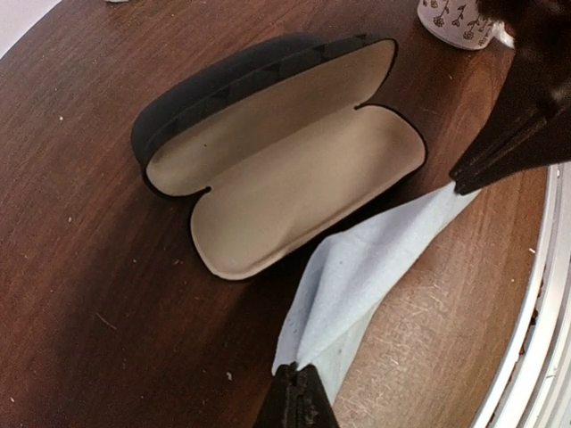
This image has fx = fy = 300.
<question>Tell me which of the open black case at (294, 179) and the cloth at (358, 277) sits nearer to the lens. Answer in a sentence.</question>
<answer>Looking at the open black case at (294, 179) and the cloth at (358, 277), what sits nearer the lens is the cloth.</answer>
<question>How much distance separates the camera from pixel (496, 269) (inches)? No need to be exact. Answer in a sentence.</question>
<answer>In this image, the depth of pixel (496, 269) is roughly 7 inches.</answer>
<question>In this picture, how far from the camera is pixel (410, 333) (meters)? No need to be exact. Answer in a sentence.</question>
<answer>The range from the camera to pixel (410, 333) is 0.16 meters.</answer>
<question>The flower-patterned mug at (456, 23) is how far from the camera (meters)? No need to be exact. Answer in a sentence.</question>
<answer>In this image, the depth of the flower-patterned mug at (456, 23) is roughly 0.21 meters.</answer>
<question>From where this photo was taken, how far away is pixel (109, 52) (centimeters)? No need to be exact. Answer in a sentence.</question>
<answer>From the viewpoint of this photo, pixel (109, 52) is 24 centimeters away.</answer>
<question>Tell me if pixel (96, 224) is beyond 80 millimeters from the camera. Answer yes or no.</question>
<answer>yes</answer>
